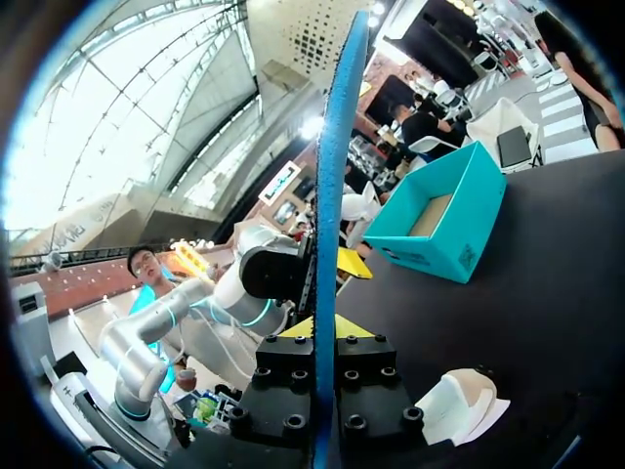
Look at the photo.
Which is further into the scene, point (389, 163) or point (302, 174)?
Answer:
Point (302, 174)
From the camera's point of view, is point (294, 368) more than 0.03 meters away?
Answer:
Yes
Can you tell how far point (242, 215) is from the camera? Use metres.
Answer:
About 6.98 meters
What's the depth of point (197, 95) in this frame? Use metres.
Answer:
About 3.21 meters
